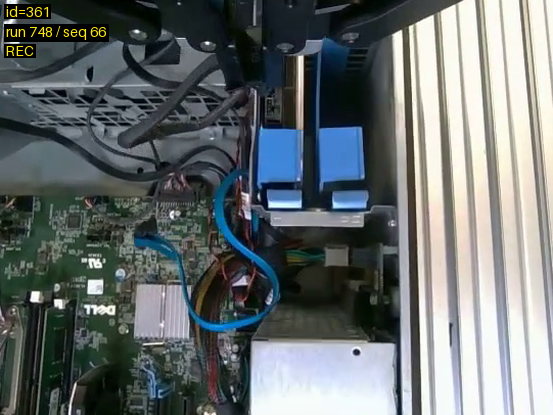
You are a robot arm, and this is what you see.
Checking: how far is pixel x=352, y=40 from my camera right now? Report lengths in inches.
4.2 inches
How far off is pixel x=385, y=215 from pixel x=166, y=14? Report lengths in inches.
5.4 inches
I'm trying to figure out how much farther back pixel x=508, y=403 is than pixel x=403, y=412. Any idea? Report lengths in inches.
5.8 inches
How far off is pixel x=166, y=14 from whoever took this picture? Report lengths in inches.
3.7 inches
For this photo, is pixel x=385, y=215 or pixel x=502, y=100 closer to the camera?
pixel x=385, y=215
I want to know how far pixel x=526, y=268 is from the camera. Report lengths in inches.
12.6 inches
